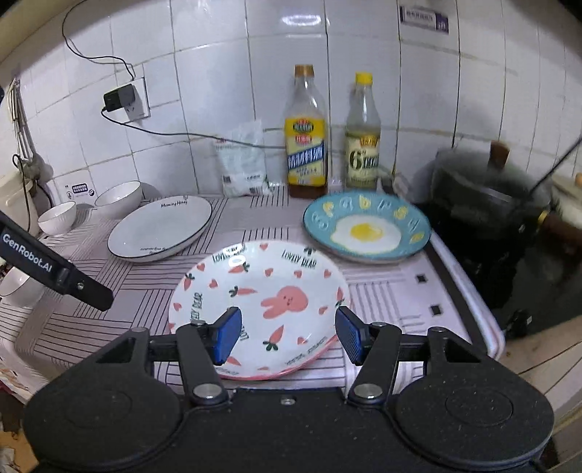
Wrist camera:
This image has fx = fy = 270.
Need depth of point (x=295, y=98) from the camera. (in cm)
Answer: Approximately 46.0 centimeters
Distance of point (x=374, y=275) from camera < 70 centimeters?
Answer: Yes
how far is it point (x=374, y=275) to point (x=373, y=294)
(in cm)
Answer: Approximately 3.5 centimeters
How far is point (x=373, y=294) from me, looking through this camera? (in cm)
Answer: Approximately 33.4 centimeters
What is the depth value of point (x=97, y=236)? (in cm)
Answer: Approximately 49.9 centimeters
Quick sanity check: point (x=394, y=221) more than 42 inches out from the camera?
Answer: No
